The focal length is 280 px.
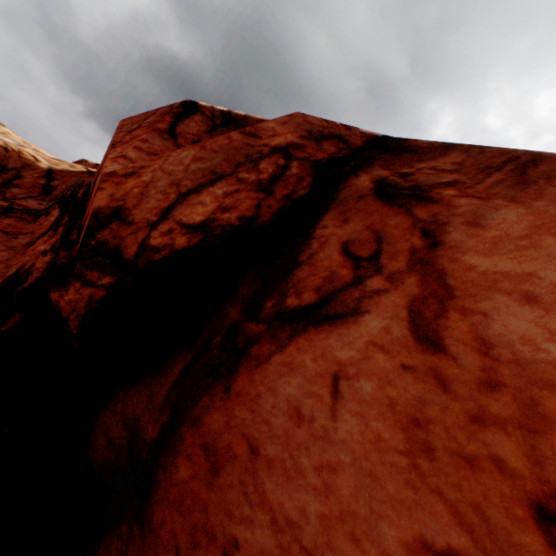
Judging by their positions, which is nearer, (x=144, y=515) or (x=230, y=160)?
(x=144, y=515)

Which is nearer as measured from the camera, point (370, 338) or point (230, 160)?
point (370, 338)

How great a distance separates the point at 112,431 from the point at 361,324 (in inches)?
195

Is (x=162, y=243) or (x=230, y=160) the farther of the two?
(x=230, y=160)

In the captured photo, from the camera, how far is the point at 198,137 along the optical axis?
6.05m

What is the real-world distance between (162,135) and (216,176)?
1947mm

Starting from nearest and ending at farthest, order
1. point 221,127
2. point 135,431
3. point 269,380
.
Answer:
point 269,380, point 135,431, point 221,127

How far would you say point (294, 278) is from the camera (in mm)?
4371

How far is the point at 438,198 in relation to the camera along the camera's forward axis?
380cm

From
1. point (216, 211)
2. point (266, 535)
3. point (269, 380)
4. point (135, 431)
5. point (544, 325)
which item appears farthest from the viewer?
point (135, 431)

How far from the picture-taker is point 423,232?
362cm

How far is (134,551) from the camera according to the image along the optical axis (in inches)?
147

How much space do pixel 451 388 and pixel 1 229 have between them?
9071 mm

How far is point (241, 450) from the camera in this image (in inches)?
137

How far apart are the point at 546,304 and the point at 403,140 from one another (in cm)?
351

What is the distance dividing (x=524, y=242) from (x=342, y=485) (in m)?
3.25

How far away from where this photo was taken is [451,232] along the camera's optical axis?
3.46 metres

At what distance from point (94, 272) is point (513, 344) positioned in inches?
236

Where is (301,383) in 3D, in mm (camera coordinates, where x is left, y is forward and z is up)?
(-300, 3490, -1325)

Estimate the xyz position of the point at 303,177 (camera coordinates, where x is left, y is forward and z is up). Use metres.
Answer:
(-0.41, 4.43, 1.60)

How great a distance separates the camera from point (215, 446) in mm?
3699

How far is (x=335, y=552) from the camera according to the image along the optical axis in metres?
2.56

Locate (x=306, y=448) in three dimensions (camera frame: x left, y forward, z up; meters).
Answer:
(-0.32, 3.10, -1.90)
